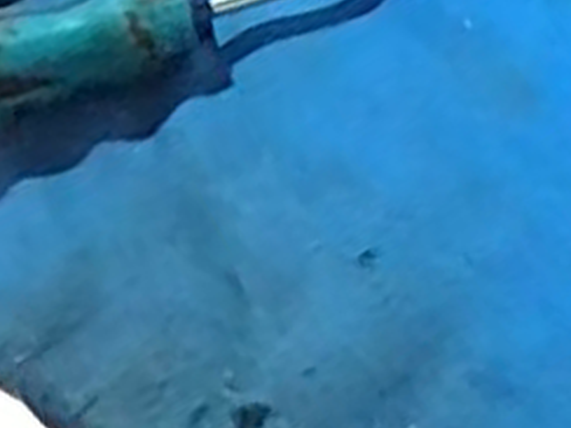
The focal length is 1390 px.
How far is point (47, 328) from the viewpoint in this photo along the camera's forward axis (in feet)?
1.238

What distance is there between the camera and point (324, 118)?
1.297 ft

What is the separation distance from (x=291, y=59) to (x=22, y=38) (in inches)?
3.00

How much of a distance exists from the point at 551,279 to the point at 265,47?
0.355 ft

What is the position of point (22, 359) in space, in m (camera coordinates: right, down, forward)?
(-0.069, 0.038, 0.375)

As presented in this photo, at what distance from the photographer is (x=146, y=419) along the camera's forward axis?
1.206ft

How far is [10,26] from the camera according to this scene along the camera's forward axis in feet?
1.249

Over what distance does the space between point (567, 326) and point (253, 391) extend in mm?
85

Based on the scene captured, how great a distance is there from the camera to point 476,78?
39.8 centimetres

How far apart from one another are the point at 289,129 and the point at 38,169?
7.0cm

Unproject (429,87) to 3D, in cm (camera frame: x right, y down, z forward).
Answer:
(4.1, -3.7, 39.8)

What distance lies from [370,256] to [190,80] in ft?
0.239

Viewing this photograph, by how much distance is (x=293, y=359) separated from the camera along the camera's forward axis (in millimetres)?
363

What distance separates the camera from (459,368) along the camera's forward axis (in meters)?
0.364

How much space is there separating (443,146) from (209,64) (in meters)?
0.071

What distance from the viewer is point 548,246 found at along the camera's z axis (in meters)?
0.375

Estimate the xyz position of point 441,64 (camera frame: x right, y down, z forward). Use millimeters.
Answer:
(45, -44, 401)

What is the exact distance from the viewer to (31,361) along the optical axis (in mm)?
375
